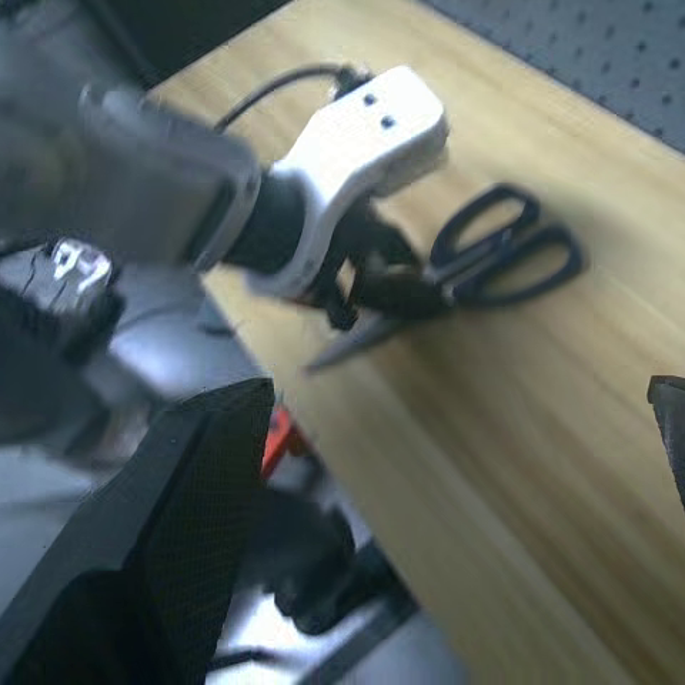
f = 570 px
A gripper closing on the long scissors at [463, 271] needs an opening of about 7.7 centimeters.
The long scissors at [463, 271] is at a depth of 34.4 centimeters.
